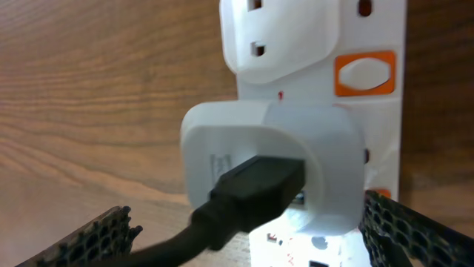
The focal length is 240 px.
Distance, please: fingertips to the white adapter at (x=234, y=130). ~39 mm
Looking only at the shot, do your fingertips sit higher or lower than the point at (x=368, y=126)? lower
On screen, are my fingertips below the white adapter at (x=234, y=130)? yes
